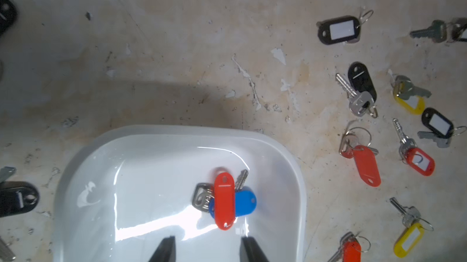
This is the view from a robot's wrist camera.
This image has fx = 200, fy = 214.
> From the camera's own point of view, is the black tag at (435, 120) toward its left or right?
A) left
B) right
B) right
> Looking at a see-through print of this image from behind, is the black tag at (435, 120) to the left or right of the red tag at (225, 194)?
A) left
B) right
A) left
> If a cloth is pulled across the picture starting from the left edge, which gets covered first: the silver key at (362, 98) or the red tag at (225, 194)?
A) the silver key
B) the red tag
B) the red tag
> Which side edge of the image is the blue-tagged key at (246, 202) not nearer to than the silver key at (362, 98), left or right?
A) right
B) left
A) right
